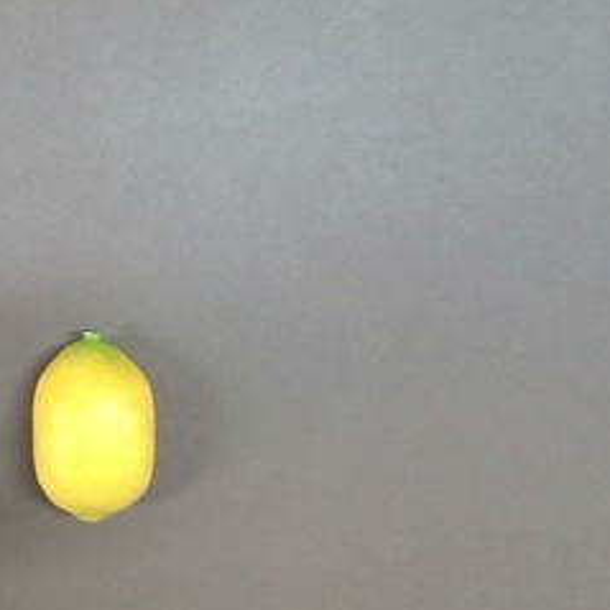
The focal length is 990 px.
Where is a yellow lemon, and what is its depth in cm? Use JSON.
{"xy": [93, 396], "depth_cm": 46.2}
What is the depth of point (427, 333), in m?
0.518
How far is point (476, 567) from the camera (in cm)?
54.3
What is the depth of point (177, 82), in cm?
49.0
